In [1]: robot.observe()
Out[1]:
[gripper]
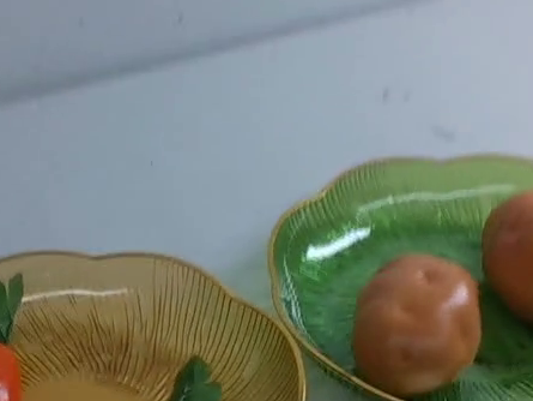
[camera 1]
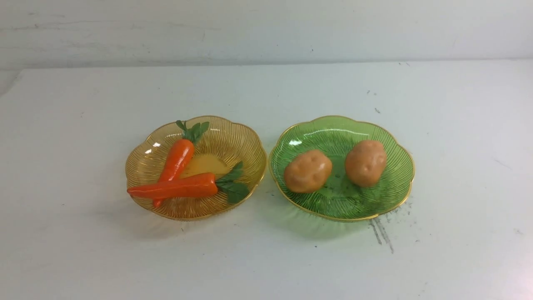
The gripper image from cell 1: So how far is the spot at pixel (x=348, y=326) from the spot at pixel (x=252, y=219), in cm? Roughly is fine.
Somewhere around 13 cm.
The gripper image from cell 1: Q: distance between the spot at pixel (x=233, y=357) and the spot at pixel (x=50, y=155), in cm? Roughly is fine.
~29 cm
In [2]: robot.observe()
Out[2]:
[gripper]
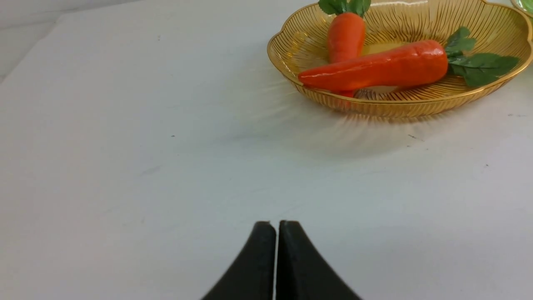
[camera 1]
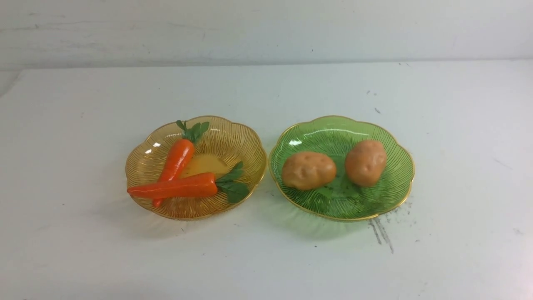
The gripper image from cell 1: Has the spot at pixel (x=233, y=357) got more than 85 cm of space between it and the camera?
No
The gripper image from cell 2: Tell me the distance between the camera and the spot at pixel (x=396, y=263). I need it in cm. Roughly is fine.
About 24 cm.
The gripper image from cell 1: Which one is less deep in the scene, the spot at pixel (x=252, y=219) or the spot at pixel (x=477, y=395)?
That would be the spot at pixel (x=477, y=395).
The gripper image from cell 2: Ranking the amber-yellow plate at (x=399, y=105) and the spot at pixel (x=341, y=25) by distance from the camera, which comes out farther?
The spot at pixel (x=341, y=25).
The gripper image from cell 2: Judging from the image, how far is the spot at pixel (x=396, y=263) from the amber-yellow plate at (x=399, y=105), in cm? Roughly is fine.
The distance is about 13 cm.
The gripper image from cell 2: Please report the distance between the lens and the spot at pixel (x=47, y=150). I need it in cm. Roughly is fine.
Its depth is about 38 cm.
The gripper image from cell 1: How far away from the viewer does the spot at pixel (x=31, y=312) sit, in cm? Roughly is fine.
About 61 cm from the camera.
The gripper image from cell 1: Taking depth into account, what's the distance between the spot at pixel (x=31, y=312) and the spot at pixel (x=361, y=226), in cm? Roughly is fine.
approx 22 cm
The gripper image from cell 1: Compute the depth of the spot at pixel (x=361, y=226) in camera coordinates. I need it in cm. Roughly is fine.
71 cm.
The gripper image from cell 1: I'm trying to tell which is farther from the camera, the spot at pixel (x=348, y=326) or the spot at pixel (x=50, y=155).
The spot at pixel (x=50, y=155) is deeper.
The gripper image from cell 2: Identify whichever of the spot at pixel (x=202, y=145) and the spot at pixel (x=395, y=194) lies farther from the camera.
The spot at pixel (x=202, y=145) is the farther one.
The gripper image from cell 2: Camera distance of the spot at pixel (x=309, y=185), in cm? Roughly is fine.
It's roughly 30 cm from the lens.
